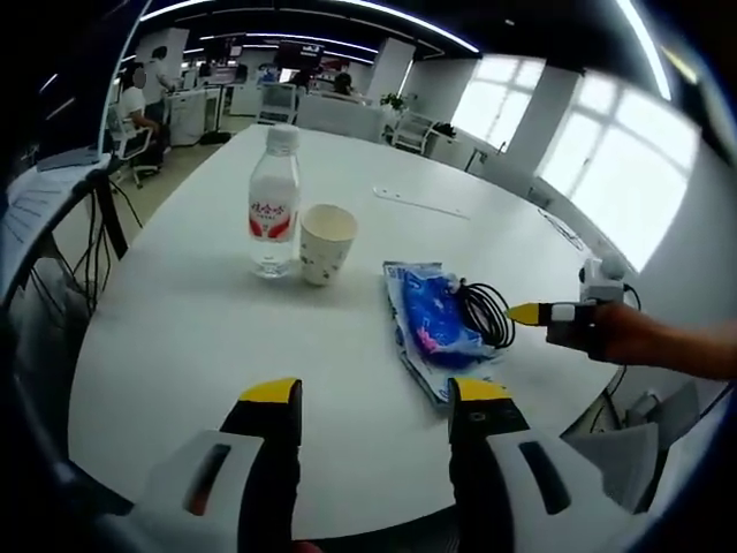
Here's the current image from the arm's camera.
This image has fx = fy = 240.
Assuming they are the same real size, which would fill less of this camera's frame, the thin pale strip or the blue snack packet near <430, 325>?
the thin pale strip
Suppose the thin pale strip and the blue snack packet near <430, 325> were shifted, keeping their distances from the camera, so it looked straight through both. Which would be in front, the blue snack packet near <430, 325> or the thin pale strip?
the blue snack packet
